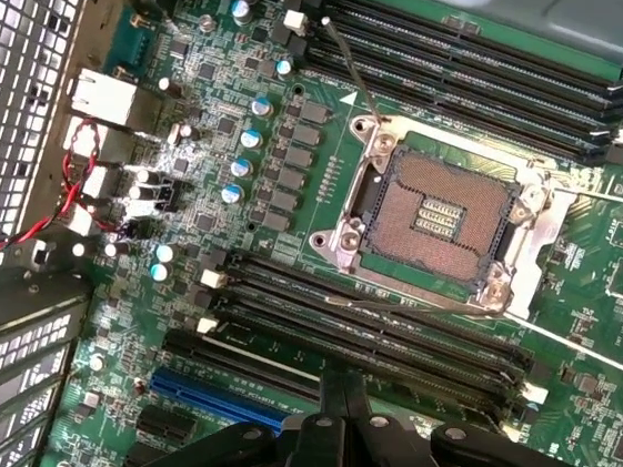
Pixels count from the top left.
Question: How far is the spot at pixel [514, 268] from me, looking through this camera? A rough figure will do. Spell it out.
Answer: One hundred ninety-four millimetres.

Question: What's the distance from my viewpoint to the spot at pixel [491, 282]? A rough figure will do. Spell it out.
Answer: One hundred ninety-seven millimetres.

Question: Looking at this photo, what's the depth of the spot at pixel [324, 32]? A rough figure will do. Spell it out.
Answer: One hundred ninety-three millimetres.

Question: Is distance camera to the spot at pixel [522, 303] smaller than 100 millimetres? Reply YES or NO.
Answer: NO.

